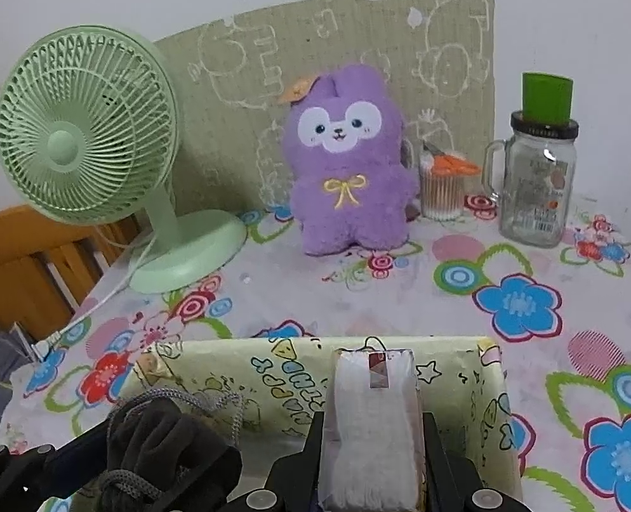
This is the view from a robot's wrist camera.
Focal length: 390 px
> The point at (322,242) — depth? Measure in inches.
16.7 inches
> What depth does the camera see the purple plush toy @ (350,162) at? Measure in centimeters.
40.0 centimeters
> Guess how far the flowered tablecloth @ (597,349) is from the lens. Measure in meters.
0.254 meters
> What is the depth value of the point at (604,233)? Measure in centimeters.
38.6 centimeters
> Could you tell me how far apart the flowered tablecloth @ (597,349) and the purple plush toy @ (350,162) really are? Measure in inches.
11.7 inches
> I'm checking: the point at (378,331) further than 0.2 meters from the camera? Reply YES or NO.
YES
